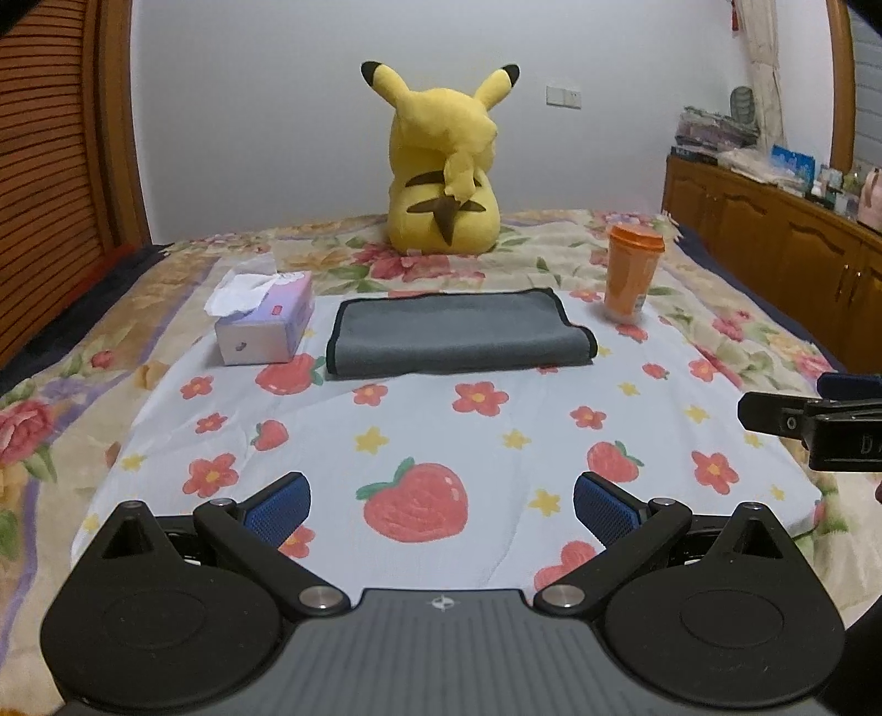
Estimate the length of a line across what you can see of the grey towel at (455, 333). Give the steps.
True size ~ 29.8 cm
Endpoints: (329, 340), (583, 326)
Size in the image = sqrt((583 - 329)**2 + (340 - 326)**2) = 254 px
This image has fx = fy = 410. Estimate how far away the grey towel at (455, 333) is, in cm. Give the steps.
Depth = focal length * true size / size in the image = 410 * 29.8 / 254 = 48.1 cm
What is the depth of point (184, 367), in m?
0.435
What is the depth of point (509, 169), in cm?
164.8
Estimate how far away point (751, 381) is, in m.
0.458
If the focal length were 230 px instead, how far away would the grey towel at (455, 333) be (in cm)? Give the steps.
Depth = focal length * true size / size in the image = 230 * 29.8 / 254 = 27.0 cm
